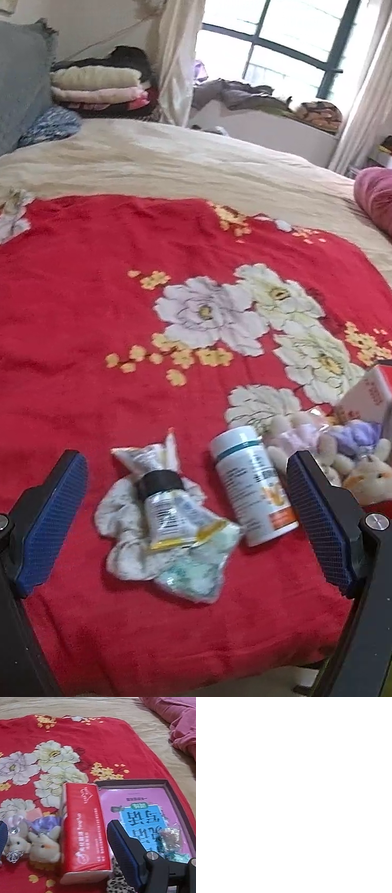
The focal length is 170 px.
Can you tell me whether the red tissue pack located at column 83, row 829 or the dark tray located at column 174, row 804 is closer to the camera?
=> For the red tissue pack located at column 83, row 829 versus the dark tray located at column 174, row 804, closer to the camera is the red tissue pack.
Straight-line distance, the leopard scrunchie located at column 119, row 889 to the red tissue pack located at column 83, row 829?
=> The red tissue pack located at column 83, row 829 lies at a distance from the leopard scrunchie located at column 119, row 889 of about 11 cm.
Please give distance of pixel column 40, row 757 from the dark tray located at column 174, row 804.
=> Pixel column 40, row 757 and the dark tray located at column 174, row 804 are 43 cm apart.
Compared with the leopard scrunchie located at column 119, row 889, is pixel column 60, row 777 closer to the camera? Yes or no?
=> No.
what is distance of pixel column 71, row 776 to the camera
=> From where the picture was taken, pixel column 71, row 776 is about 45 cm away.
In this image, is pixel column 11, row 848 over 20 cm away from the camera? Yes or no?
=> Yes.
